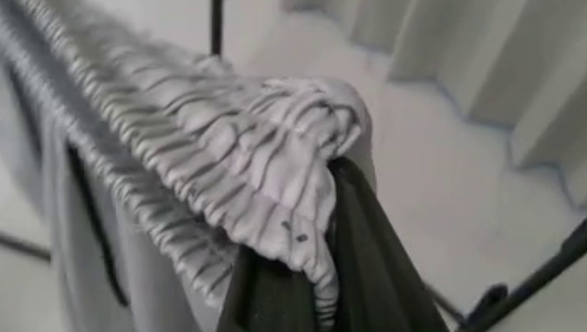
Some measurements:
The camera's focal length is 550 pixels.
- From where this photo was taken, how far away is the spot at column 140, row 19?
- The spot at column 140, row 19 sits about 62.9 inches away.
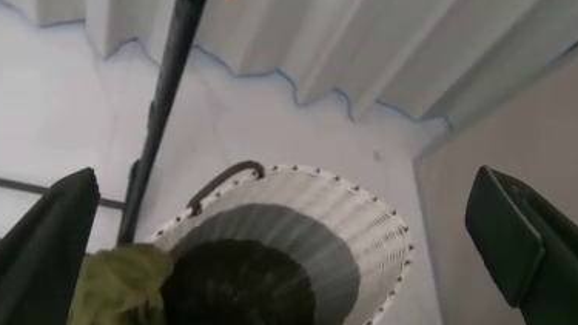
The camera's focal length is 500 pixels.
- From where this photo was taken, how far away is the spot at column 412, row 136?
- The spot at column 412, row 136 sits about 66.9 inches away.
